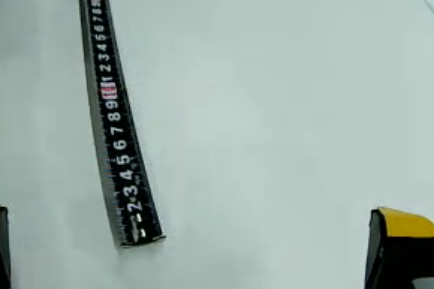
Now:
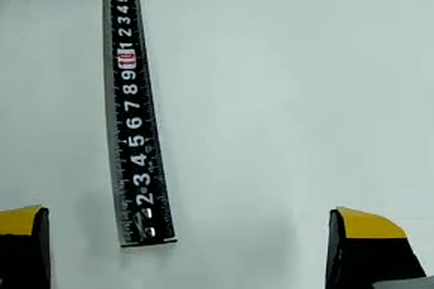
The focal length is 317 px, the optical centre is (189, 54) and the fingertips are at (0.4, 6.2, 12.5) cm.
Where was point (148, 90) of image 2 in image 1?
[130, 117]
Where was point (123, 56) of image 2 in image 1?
[106, 88]
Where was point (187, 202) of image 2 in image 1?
[171, 207]
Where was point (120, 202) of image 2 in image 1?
[113, 210]
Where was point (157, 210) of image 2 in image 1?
[146, 215]
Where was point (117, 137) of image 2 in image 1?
[106, 156]
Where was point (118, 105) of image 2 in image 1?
[105, 130]
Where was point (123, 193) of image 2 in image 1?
[116, 203]
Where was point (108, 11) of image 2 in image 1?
[89, 49]
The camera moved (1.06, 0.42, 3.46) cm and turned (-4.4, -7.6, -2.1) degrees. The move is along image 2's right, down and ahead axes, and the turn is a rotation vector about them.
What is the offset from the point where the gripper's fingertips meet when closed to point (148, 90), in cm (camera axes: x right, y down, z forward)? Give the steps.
Match in image 1: (130, 117)
Lens distortion: small
With the camera's turn undone = (130, 117) rotated by (4.4, 7.6, 2.1) degrees = (171, 90)
Shift in x = 171 - 148 = 23 px
Pixels from centre = 171 - 189 = -18 px
Depth = (focal length * move right - pixels from centre * move ahead) / shift = (317 * 1.06 - (-18) * 3.46) / 23 = (336.02 - (-62.28)) / 23 = 398.3 / 23 = 17.3 cm
Right of the camera = (x - centre x) * depth / focal length = (148 - 189) * 17.3 / 317 = -2.2 cm
Down from the camera = (y - centre y) * depth / focal length = (90 - 54) * 17.3 / 317 = 2.0 cm
Offset = (right, down, depth) - fingertips = (-2.2, 2.0, 17.3) - (0.4, 6.2, 12.5) = (-2.6, -4.2, 4.8) cm
Between the fingers? no
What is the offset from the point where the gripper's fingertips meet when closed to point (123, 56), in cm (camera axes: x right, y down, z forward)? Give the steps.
Match in image 1: (106, 88)
Lens distortion: small
With the camera's turn undone = (106, 88) rotated by (4.4, 7.6, 2.1) degrees = (149, 61)
Shift in x = 149 - 123 = 26 px
Pixels from centre = 149 - 189 = -40 px
Depth = (focal length * move right - pixels from centre * move ahead) / shift = (317 * 1.06 - (-40) * 3.46) / 26 = (336.02 - (-138.4)) / 26 = 474.42 / 26 = 18.2 cm
Right of the camera = (x - centre x) * depth / focal length = (123 - 189) * 18.2 / 317 = -3.8 cm
Down from the camera = (y - centre y) * depth / focal length = (56 - 54) * 18.2 / 317 = 0.1 cm
Offset = (right, down, depth) - fingertips = (-3.8, 0.1, 18.2) - (0.4, 6.2, 12.5) = (-4.2, -6.1, 5.7) cm
Between the fingers? no
